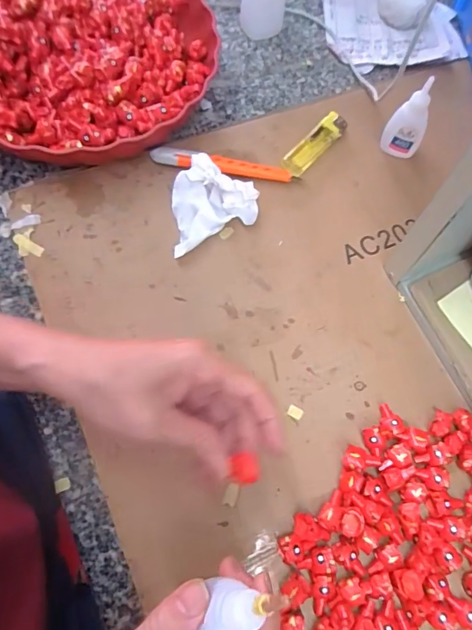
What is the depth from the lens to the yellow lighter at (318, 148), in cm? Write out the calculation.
Edge pixels: (289, 170), (342, 118)
Actual span parallel to the image plane ~ 7.1 cm
Span in pixels = sqrt((342 - 289)**2 + (170 - 118)**2) = 74 px
Focal length ~ 450 px
Depth = focal length * actual span / span in pixels = 450 * 7.1 / 74 = 43.2 cm
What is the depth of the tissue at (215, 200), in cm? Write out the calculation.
Edge pixels: (192, 154), (192, 250)
Actual span parallel to the image plane ~ 7.9 cm
Span in pixels = 250 - 154 = 96 px
Depth = focal length * actual span / span in pixels = 450 * 7.9 / 96 = 37.0 cm
